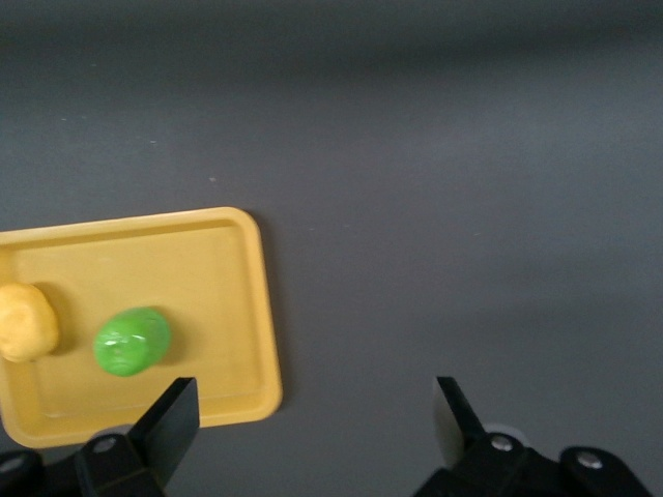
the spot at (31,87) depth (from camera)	18.4 in
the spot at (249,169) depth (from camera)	19.2 in
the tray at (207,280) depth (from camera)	19.6 in
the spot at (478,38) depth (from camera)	19.0 in
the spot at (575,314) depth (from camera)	20.7 in
